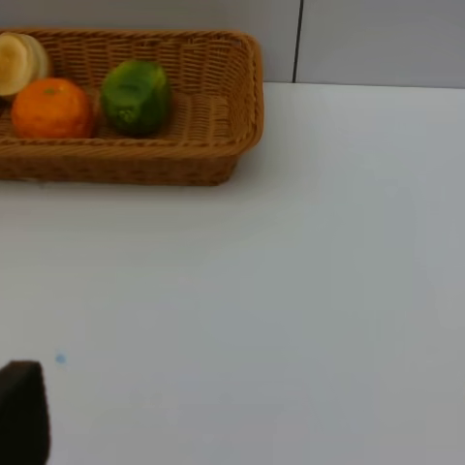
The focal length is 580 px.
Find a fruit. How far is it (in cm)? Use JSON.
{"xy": [51, 108], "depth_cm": 52.1}
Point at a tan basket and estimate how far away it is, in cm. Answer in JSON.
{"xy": [213, 67], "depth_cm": 63.4}
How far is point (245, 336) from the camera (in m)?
0.444
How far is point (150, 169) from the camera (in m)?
0.523
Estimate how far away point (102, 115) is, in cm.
60.7
